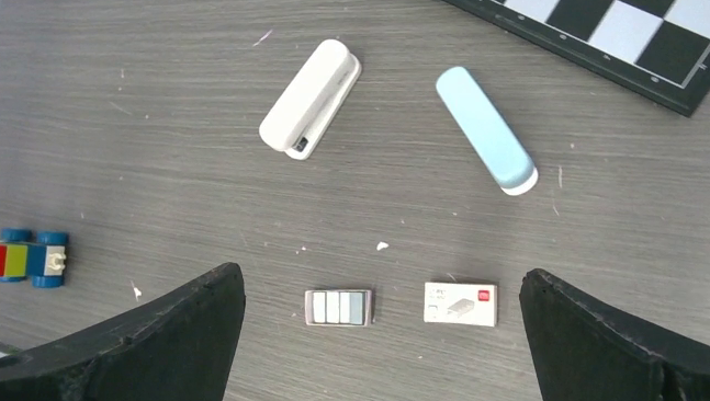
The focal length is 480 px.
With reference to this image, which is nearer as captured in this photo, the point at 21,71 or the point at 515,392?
the point at 515,392

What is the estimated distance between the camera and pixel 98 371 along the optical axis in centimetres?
7.8

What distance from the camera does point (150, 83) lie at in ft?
1.759

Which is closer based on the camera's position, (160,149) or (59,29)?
(160,149)

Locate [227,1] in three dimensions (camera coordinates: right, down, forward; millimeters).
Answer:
(-129, -204, 505)

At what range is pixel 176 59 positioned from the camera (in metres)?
0.525

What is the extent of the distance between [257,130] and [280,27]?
103 millimetres

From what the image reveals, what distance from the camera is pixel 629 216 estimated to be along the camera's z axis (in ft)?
1.070

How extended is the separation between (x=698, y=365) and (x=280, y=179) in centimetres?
40.7

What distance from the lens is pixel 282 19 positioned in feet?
1.553

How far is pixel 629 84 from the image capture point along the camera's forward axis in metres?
0.320

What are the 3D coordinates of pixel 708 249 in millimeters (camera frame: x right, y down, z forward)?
(241, 33, 303)

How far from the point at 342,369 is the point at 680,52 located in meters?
0.352

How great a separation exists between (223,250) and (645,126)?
380 mm

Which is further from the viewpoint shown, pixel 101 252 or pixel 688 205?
pixel 101 252

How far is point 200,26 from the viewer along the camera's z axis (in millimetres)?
516

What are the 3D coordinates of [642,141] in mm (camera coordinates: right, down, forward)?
(208, -43, 329)

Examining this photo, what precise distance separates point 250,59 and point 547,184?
1.011ft

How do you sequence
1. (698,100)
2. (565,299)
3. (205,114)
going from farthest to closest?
(205,114) > (698,100) > (565,299)

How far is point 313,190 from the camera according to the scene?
1.433 ft

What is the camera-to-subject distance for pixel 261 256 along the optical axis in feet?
1.480

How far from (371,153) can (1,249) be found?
0.389m

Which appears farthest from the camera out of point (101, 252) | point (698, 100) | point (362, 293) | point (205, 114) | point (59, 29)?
point (59, 29)
